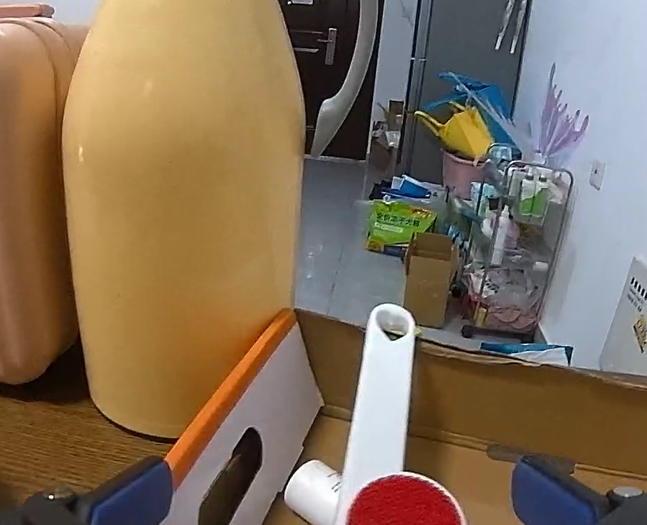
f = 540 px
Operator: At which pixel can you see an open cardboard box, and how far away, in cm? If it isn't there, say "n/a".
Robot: (596, 418), 28.5 cm
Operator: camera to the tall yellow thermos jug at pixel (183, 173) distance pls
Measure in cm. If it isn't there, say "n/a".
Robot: Roughly 25.6 cm.
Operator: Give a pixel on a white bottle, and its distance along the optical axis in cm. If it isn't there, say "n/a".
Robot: (312, 489), 24.2 cm
